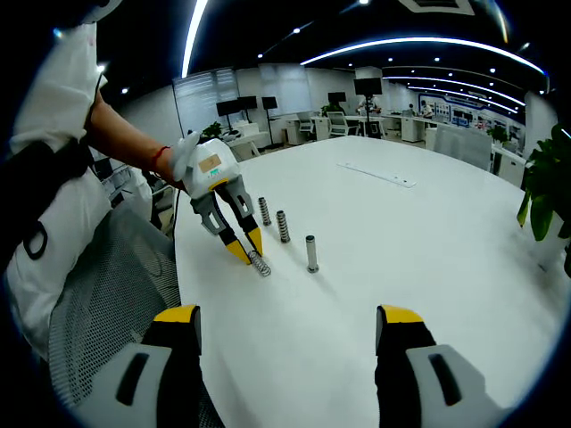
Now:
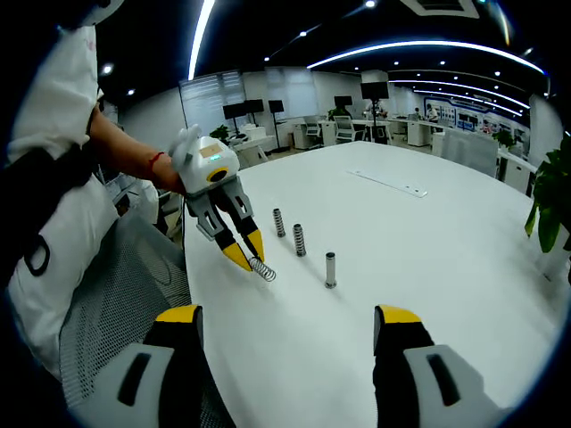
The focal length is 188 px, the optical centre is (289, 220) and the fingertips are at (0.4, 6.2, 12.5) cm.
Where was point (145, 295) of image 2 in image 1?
[137, 286]
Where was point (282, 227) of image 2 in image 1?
[267, 216]
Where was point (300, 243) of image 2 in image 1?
[283, 230]
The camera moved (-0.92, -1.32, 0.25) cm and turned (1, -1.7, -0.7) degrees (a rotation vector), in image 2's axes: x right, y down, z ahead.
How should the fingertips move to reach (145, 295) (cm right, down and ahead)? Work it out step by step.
Same point in image 1: (137, 286)
Lens distortion: too large to triangulate
Depth ≈ 22.3 cm
Right of the camera ≈ -23.4 cm
Down from the camera ≈ 12.2 cm
Offset = (right, down, depth) − fingertips = (-23.4, 12.2, 22.3) − (0.4, 6.2, 12.5) = (-23.8, 6.0, 9.8) cm
Between the fingers? no
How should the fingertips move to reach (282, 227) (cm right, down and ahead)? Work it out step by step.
Same point in image 1: (267, 216)
Lens distortion: small
With the camera's turn undone = (267, 216) rotated by (-1, 1.7, 0.7) degrees = (273, 219)
Disparity in x = 273 − 282 = -9 px, too small to triangulate
Depth ≈ 36.9 cm
Right of the camera = (x − centre x) × depth / focal length = (282 − 289) × 36.9 / 188 = -1.4 cm
Down from the camera = (y − centre y) × depth / focal length = (227 − 220) × 36.9 / 188 = 1.4 cm
Offset = (right, down, depth) − fingertips = (-1.4, 1.4, 36.9) − (0.4, 6.2, 12.5) = (-1.8, -4.8, 24.4) cm
Between the fingers? no
